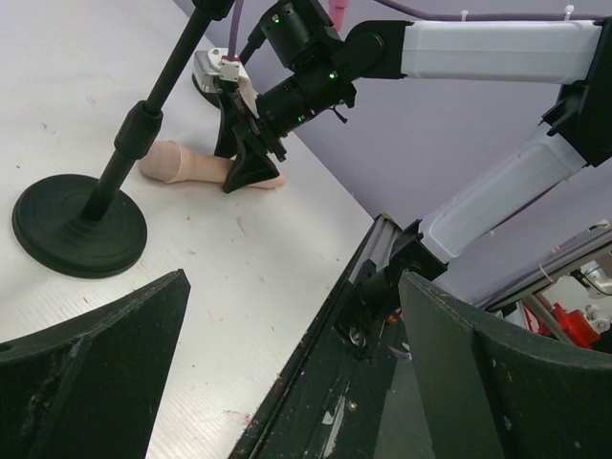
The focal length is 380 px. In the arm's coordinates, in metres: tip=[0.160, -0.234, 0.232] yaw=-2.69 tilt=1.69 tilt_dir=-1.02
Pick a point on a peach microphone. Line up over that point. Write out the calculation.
Peach microphone: at (170, 163)
Where the gripper would land: (100, 442)
Gap right in the picture ≈ -0.047 m (measured parallel to the ground, though from here the point appears right of the landing spot)
Gap up in the picture ≈ 0.279 m
Picture right, in the arm's axes = (cos(yaw), sin(yaw)) = (cos(-2.69), sin(-2.69)) = (-0.900, -0.436)
Picture up, in the arm's axes = (-sin(yaw), cos(yaw)) = (0.436, -0.900)
Move = gap right × picture right + gap up × picture up = -0.047 × (-0.900, -0.436) + 0.279 × (0.436, -0.900) = (0.164, -0.231) m
Goal = tip + move = (0.160, -0.234) + (0.164, -0.231) = (0.324, -0.465) m
Distance to move = √(0.164² + (-0.231)²) = 0.283 m
Lined up to begin with (within 0.02 m)? 0.283 ≥ 0.02, so no
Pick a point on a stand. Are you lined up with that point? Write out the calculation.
Stand: at (77, 224)
Where the gripper would land: (100, 442)
Gap right in the picture ≈ -0.090 m
Gap up in the picture ≈ 0.153 m
Picture right, in the arm's axes = (cos(yaw), sin(yaw)) = (cos(-2.69), sin(-2.69)) = (-0.900, -0.436)
Picture up, in the arm's axes = (-sin(yaw), cos(yaw)) = (0.436, -0.900)
Move = gap right × picture right + gap up × picture up = -0.090 × (-0.900, -0.436) + 0.153 × (0.436, -0.900) = (0.148, -0.098) m
Goal = tip + move = (0.160, -0.234) + (0.148, -0.098) = (0.308, -0.332) m
Distance to move = √(0.148² + (-0.098)²) = 0.178 m
Lined up (within 0.02 m)? 0.178 ≥ 0.02, so no
